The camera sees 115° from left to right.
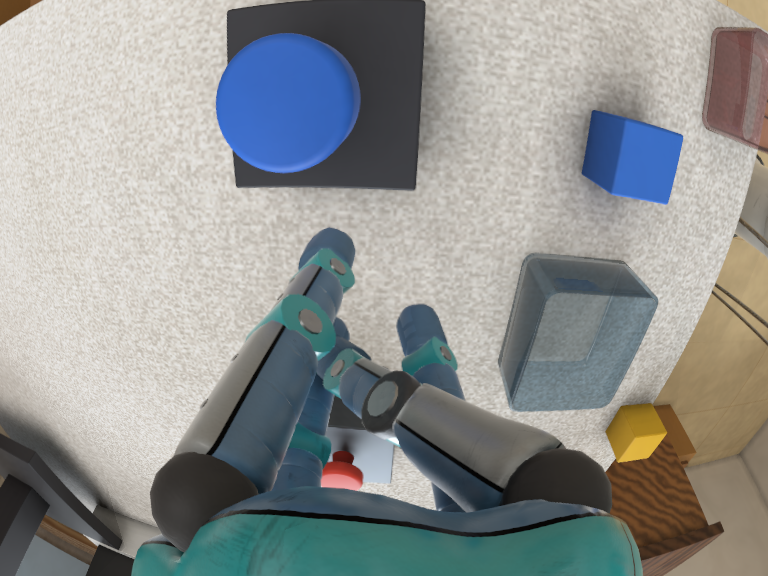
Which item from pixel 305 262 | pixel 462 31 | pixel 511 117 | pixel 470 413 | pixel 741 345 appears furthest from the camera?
pixel 741 345

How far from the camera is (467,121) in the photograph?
23.8cm

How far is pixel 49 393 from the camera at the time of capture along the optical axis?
44.6 cm

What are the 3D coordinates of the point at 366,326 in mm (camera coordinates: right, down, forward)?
(-15, 33, 330)

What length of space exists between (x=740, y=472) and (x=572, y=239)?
3.154 metres

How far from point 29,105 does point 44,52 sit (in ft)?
0.183

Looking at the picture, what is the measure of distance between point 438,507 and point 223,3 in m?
0.302

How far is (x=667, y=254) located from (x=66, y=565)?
100.16 inches

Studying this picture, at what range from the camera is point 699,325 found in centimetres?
124.1

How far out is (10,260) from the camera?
31.5 centimetres

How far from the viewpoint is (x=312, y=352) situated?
73 millimetres

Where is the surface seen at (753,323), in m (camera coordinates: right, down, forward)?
(1.771, 0.170, 1.223)

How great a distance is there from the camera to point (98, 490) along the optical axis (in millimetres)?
635

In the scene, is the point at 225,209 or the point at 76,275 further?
the point at 76,275

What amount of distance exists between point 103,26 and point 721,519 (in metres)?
3.178

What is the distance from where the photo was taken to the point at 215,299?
1.062ft

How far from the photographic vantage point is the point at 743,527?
133.3cm

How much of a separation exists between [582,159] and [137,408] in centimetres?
57.3

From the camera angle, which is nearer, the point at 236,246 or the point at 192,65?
the point at 192,65

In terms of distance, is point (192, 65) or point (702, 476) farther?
point (702, 476)

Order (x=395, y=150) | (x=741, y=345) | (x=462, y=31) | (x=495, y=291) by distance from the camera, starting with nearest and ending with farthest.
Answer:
(x=395, y=150), (x=462, y=31), (x=495, y=291), (x=741, y=345)

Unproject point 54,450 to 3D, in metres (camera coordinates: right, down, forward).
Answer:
(-0.723, 0.357, 0.566)

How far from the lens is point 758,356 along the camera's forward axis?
4.358ft
